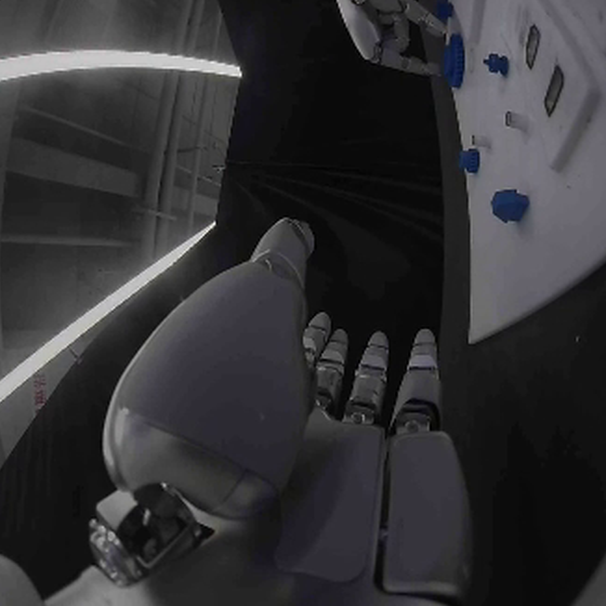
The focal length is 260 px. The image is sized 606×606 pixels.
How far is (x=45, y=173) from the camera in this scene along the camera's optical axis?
109.7 cm

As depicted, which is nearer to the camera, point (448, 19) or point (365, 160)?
point (448, 19)

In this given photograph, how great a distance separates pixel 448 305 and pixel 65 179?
2.325 meters

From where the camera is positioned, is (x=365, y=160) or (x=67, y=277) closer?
(x=365, y=160)

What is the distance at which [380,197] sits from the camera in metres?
1.041

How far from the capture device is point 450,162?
327 mm

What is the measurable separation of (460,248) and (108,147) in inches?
101.95

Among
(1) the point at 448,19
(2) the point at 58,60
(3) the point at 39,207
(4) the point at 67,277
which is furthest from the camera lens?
(4) the point at 67,277

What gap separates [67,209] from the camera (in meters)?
1.463

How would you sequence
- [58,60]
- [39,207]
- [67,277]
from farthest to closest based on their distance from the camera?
[67,277] → [39,207] → [58,60]

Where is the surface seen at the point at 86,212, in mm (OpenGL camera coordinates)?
(-1920, 588, -1636)

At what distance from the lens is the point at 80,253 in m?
1.734

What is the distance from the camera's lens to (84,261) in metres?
1.787

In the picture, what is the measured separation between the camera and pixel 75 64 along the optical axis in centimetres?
68.1

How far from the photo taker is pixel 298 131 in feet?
3.870

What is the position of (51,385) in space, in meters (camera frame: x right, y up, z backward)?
(-2.123, -0.712, -1.464)

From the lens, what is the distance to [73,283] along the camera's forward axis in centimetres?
173.8

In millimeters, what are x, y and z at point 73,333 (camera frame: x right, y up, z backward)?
(-1330, -210, -1094)

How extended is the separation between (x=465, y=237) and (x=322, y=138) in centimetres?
106.5

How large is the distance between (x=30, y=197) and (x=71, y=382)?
1.611m

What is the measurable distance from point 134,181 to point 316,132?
5.858 ft

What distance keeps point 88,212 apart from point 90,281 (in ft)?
1.886
